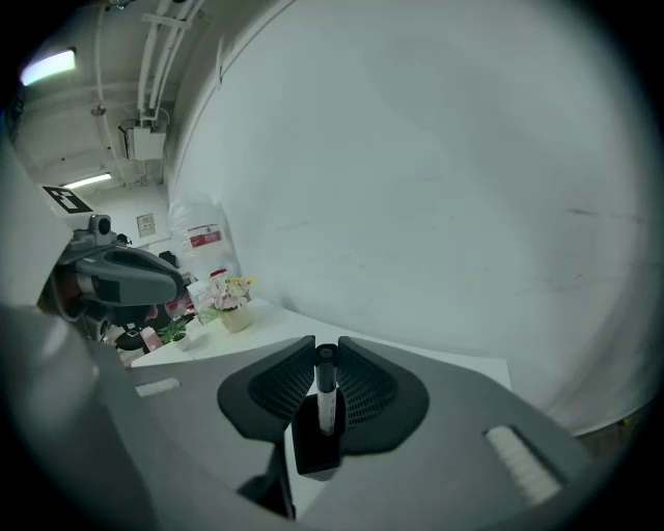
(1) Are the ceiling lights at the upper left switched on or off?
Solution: Switched on
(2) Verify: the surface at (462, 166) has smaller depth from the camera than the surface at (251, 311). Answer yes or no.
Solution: yes
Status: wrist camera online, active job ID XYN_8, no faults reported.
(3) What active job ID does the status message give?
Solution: XYN_8
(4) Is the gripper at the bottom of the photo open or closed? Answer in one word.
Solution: Closed
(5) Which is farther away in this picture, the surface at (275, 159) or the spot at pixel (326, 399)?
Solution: the surface at (275, 159)
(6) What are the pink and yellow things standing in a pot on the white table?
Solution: Flowers
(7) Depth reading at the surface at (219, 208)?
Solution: approximately 75.8 centimetres
